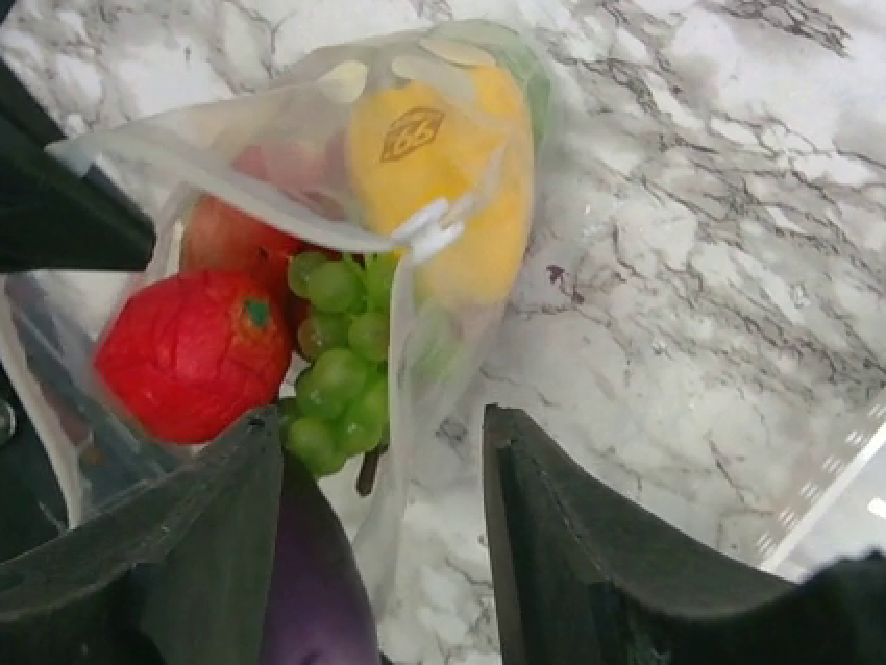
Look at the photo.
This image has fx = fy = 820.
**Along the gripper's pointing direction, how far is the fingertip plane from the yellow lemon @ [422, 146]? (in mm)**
128 millimetres.

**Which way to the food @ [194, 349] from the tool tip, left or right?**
Left.

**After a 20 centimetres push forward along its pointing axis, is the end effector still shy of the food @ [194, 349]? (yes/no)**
No.

